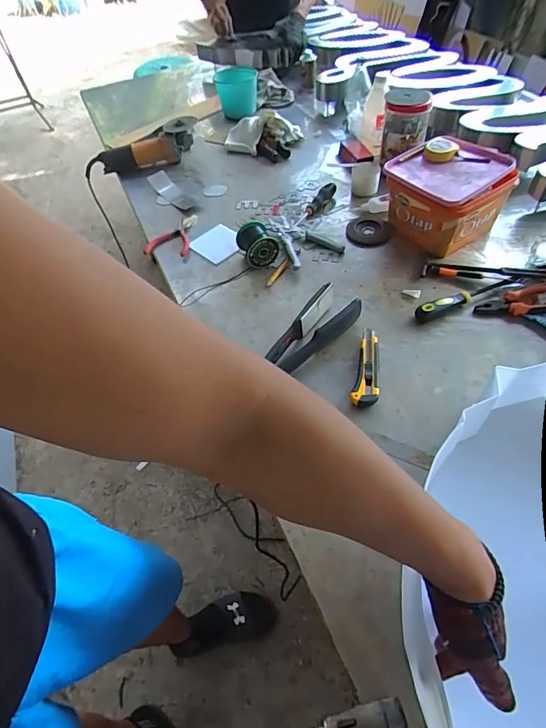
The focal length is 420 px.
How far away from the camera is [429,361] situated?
71.0 centimetres

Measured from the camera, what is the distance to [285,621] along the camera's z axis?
45.28 inches

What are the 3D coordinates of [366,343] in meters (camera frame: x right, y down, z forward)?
(0.164, -0.036, 0.728)

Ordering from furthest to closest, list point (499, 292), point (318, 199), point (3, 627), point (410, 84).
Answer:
point (410, 84) > point (318, 199) > point (499, 292) > point (3, 627)

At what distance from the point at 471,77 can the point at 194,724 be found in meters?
1.858

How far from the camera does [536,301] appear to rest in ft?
2.526

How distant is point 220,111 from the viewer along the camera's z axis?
1368mm

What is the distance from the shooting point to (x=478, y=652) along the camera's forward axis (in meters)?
0.334

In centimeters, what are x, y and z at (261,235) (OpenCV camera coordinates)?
(-2.4, -26.3, 85.1)

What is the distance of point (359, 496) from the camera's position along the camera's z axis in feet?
0.888

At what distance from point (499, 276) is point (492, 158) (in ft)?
0.815

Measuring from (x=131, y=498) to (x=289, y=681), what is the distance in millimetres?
706

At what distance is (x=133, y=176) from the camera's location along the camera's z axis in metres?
1.135

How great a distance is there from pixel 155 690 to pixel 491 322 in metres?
1.193

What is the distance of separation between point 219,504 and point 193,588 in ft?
0.807

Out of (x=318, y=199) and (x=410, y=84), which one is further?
(x=410, y=84)

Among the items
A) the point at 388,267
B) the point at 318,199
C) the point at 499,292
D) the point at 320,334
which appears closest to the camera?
the point at 320,334

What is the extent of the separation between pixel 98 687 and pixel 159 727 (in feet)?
0.743

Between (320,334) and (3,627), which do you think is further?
(320,334)

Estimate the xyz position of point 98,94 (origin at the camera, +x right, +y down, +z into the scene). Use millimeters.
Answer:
(-657, -1016, 1574)

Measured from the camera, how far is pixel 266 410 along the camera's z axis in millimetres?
236

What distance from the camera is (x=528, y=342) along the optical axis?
0.721m

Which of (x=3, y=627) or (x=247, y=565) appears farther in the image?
(x=247, y=565)
